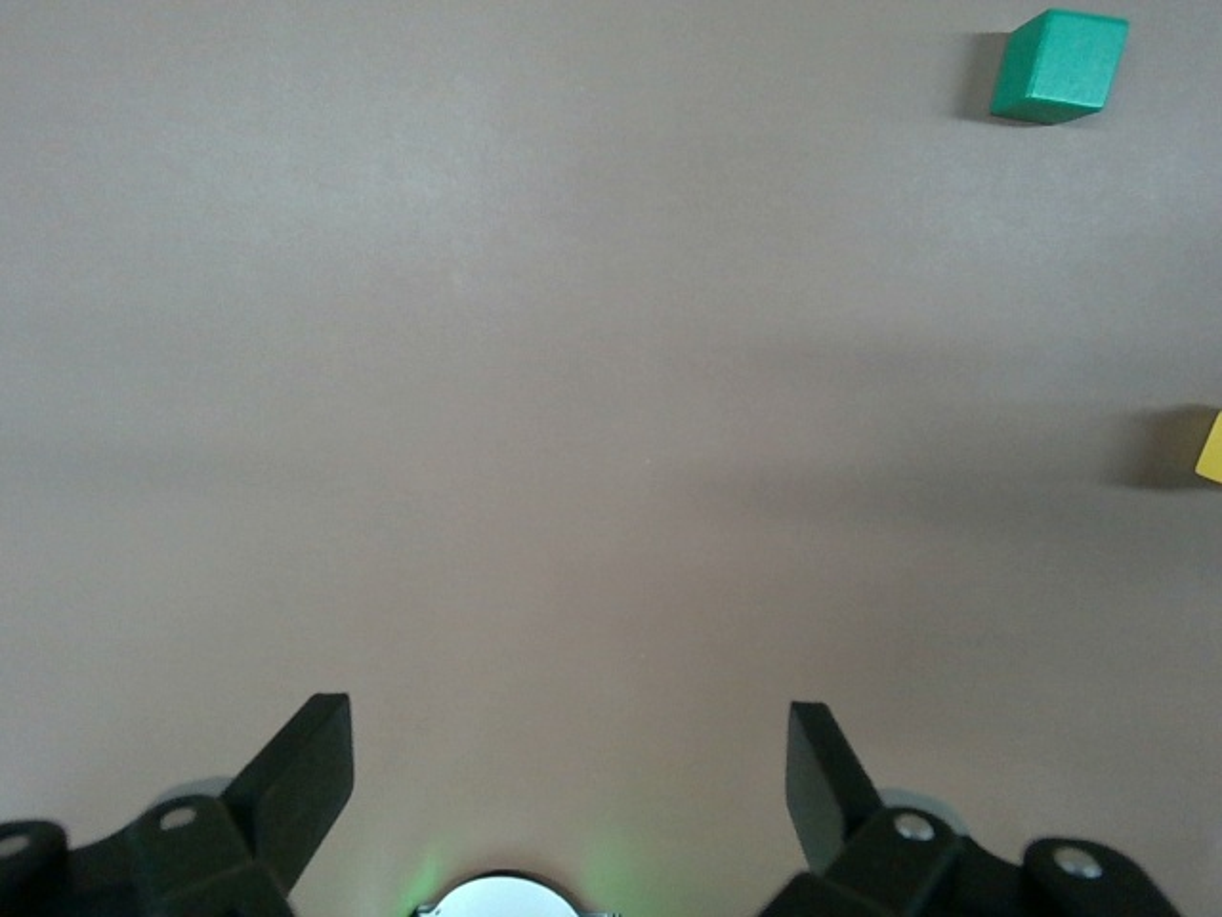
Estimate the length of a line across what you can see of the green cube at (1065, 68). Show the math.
True size ≈ 6.6 cm
Edges: (1004, 53), (1111, 80)
Size in pixels = √((1111 - 1004)² + (80 - 53)²) = 110 px
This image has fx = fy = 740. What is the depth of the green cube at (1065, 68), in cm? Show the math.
Distance from the camera = focal length × true size / size in pixels = 740 × 6.6 / 110 = 44.4 cm
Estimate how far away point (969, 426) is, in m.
0.547
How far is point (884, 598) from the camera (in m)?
0.585
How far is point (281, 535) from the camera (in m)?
0.591
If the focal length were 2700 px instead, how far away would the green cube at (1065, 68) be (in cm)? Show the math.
Distance from the camera = focal length × true size / size in pixels = 2700 × 6.6 / 110 = 162.0 cm
